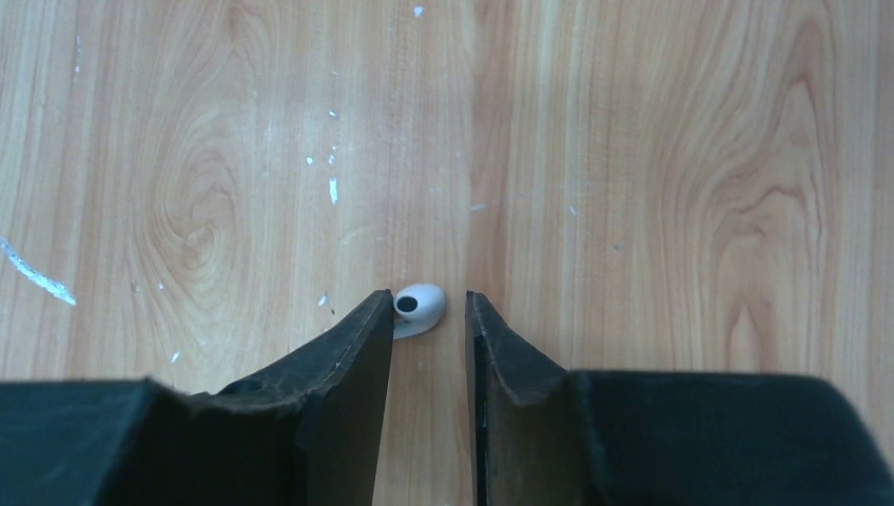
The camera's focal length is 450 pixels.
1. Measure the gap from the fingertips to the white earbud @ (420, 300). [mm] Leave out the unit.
2
